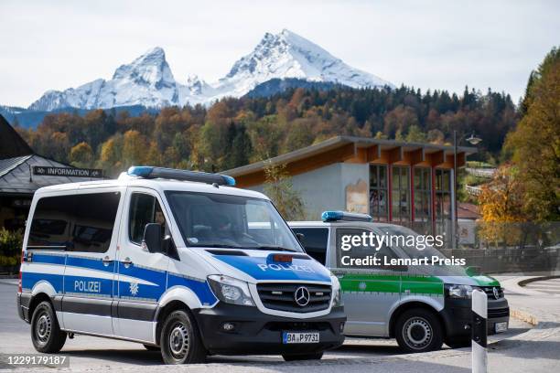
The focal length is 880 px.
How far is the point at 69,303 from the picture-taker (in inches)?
474

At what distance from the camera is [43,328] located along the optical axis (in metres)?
12.5

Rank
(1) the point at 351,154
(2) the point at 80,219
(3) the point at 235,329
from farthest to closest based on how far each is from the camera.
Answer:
(1) the point at 351,154, (2) the point at 80,219, (3) the point at 235,329

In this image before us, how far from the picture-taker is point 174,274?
407 inches

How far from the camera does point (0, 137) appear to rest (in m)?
67.9

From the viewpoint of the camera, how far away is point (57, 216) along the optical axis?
504 inches

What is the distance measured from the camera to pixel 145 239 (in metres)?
10.5

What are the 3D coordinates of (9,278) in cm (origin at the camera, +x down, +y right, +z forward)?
(395, -1162, 3775)

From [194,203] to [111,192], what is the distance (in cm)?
143

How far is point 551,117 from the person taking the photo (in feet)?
210

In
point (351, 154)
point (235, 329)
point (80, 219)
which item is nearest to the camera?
point (235, 329)

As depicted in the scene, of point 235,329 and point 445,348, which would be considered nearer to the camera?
point 235,329

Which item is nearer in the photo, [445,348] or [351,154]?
[445,348]

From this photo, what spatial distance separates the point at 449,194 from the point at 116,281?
47026mm

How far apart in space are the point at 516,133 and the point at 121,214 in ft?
186

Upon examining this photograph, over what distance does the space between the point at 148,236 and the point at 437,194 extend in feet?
152

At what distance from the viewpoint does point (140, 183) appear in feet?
37.4

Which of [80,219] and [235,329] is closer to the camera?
[235,329]

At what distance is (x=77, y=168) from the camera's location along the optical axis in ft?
155

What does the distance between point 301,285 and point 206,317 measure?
1.20 metres

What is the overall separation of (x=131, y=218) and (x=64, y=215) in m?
1.75

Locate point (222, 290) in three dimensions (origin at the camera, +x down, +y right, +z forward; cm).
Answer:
(116, -64, 982)

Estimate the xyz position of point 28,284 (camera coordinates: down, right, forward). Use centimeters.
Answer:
(145, -371, 1298)
